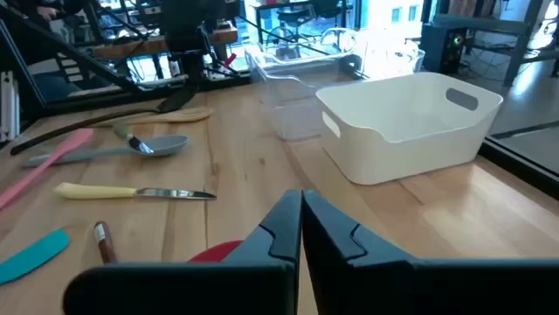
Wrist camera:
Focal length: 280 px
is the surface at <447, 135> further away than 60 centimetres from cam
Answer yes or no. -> no
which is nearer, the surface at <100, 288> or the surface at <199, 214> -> the surface at <100, 288>
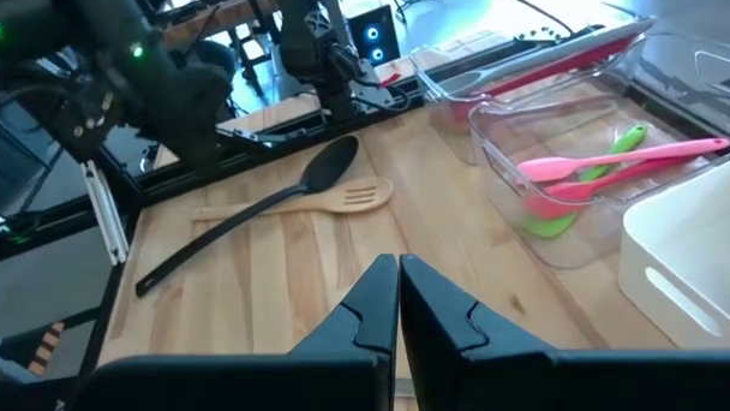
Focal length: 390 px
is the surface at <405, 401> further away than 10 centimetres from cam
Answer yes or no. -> yes
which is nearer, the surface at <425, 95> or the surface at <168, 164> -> the surface at <425, 95>
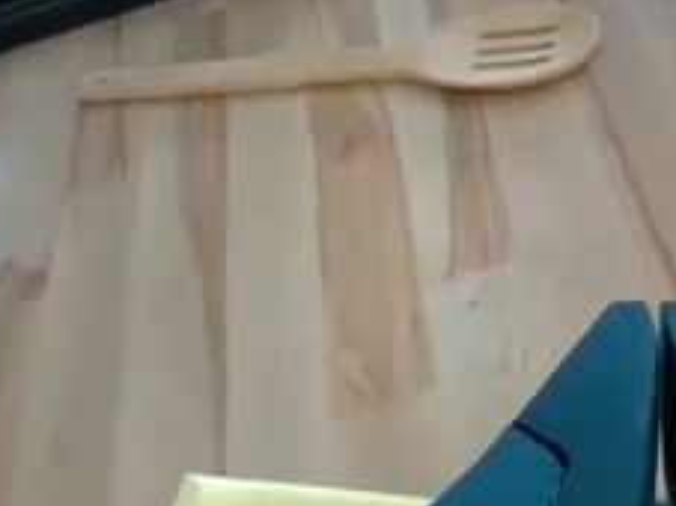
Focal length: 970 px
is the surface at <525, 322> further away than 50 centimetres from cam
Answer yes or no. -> no
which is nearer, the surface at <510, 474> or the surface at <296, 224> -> the surface at <510, 474>
